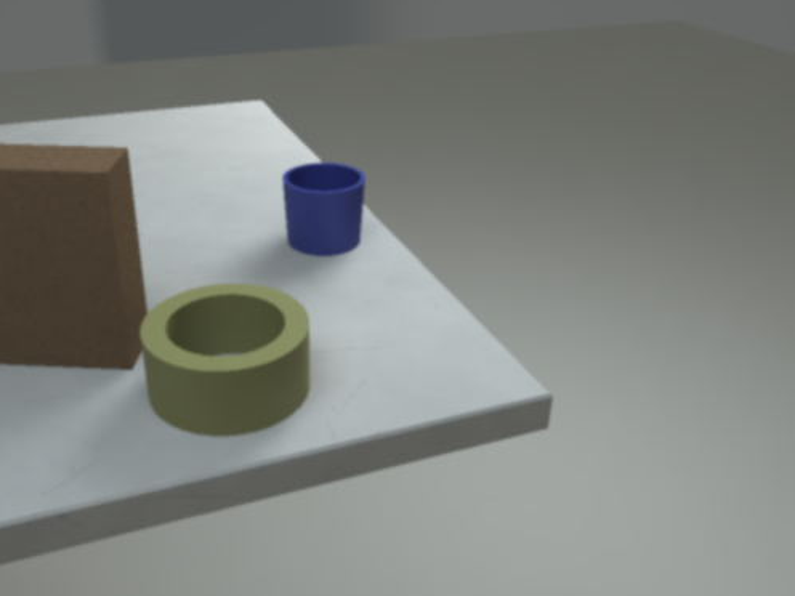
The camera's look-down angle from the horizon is 30 deg.
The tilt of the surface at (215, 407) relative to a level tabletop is 90 deg.
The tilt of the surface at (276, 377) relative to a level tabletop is 90 deg.
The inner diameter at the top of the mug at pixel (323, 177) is 64 millimeters.
